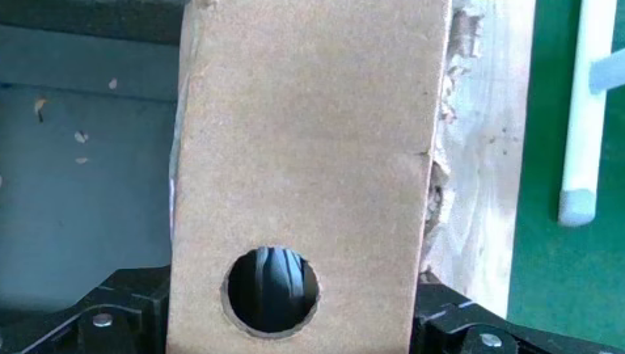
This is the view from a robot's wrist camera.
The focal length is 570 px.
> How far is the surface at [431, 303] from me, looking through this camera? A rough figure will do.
13 centimetres.
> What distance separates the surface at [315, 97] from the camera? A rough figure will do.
12 centimetres.
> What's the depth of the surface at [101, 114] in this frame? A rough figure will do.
41 centimetres.
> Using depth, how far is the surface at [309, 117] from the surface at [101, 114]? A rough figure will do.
34 centimetres.
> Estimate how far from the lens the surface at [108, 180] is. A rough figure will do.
41 centimetres.
